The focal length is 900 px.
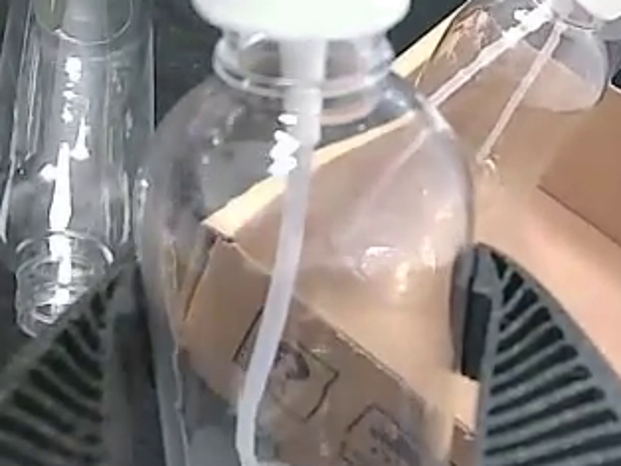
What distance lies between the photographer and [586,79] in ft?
0.678

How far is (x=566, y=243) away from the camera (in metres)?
0.304

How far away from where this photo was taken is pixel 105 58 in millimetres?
234

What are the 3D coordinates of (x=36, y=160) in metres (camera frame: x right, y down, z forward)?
(-0.065, -0.017, 0.213)

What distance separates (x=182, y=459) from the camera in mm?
138

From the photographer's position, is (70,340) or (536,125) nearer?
(70,340)

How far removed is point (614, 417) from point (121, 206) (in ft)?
0.459

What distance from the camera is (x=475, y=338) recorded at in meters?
0.127

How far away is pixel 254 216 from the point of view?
11.0cm

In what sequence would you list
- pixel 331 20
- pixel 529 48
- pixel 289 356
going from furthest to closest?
1. pixel 529 48
2. pixel 289 356
3. pixel 331 20

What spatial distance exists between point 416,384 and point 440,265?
1.8 centimetres

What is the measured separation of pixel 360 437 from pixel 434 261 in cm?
2.9

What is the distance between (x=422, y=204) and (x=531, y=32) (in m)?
0.107

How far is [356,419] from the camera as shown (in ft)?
0.419

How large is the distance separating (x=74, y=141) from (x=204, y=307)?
11.2 centimetres

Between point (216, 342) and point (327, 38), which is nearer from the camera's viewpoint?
point (327, 38)

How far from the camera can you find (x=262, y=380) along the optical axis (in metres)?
0.123

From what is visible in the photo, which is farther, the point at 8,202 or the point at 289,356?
the point at 8,202

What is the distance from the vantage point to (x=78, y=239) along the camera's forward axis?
20.4cm

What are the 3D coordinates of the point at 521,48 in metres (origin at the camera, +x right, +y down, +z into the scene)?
(0.050, -0.043, 0.208)

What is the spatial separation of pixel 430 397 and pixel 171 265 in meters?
0.042

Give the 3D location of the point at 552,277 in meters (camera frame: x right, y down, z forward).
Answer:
(0.078, 0.014, 0.290)

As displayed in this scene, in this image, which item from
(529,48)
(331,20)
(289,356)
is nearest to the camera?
(331,20)
